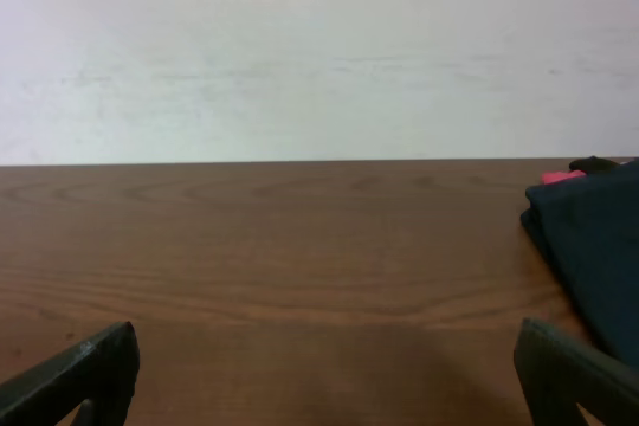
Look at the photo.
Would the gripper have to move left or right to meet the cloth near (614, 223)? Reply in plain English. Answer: To center on the cloth near (614, 223), the arm must translate right.
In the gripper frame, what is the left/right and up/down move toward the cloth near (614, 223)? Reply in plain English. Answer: The alignment correction needed for the cloth near (614, 223) in the end effector's frame is 26.2 cm to the right and 8.1 cm down.
